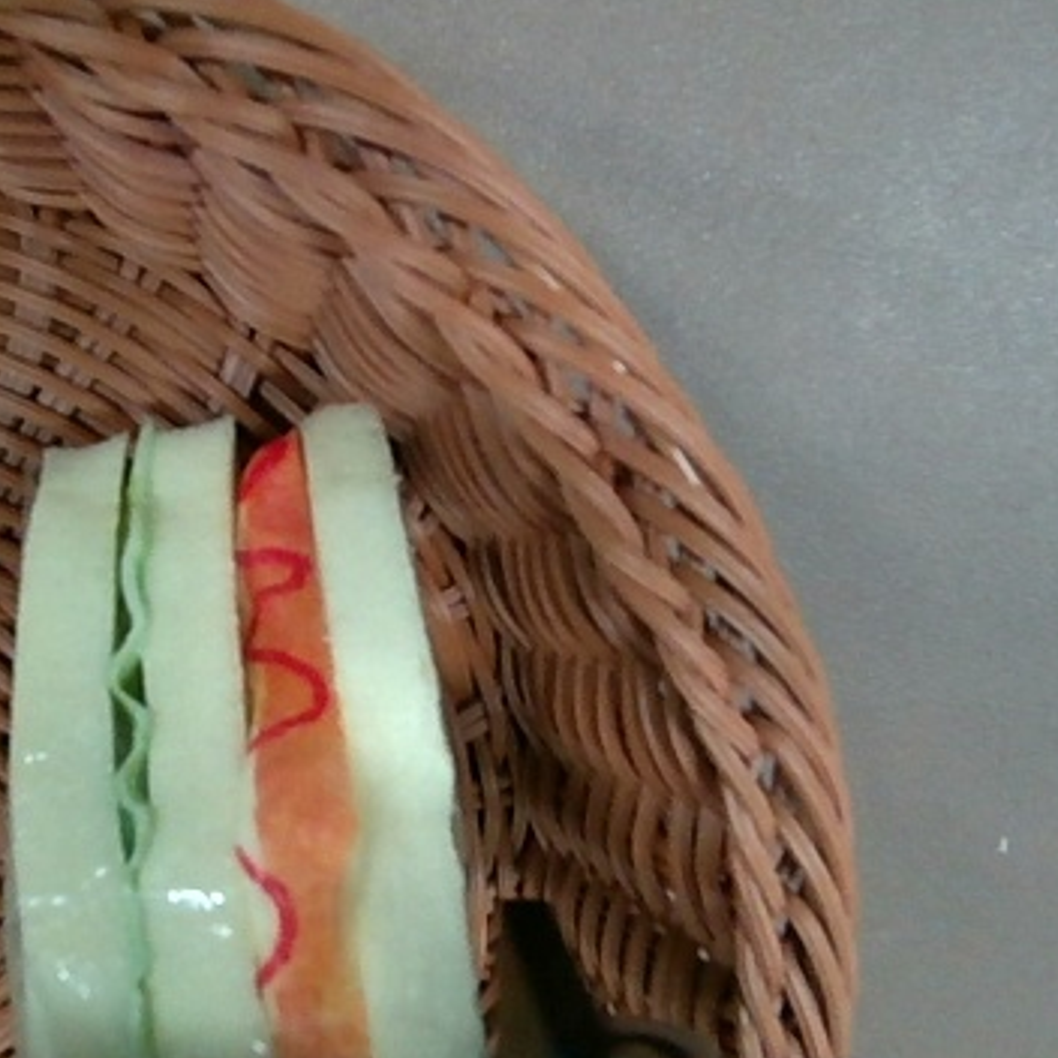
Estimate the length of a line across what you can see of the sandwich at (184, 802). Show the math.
Actual size ≈ 4.6 cm
Edge pixels: (11, 811), (455, 790)
Apparent size = √((455 − 11)² + (811 − 790)²) = 444 px
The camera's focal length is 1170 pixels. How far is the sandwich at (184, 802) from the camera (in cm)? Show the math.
Distance from the camera = focal length × actual size ÷ apparent size = 1170 × 4.6 ÷ 444 = 12.1 cm
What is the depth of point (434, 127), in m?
0.125
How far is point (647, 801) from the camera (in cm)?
15.2
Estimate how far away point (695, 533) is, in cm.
13.1
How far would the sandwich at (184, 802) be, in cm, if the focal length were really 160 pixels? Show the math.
Distance from the camera = focal length × actual size ÷ apparent size = 160 × 4.6 ÷ 444 = 1.7 cm
